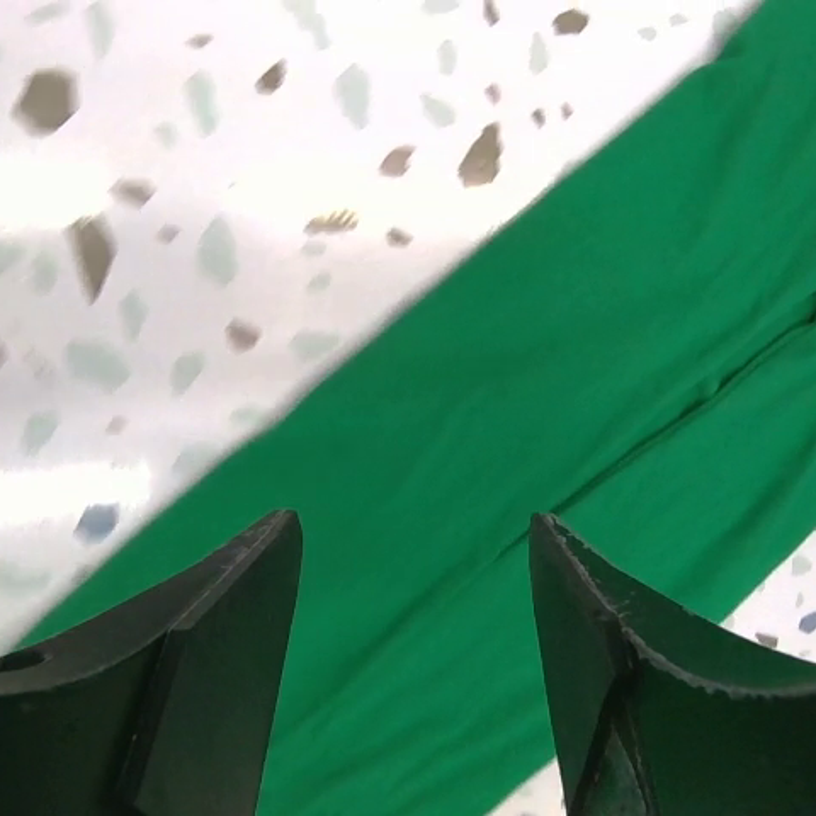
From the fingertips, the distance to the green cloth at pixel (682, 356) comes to 18.2 cm.
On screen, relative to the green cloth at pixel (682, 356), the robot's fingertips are lower.
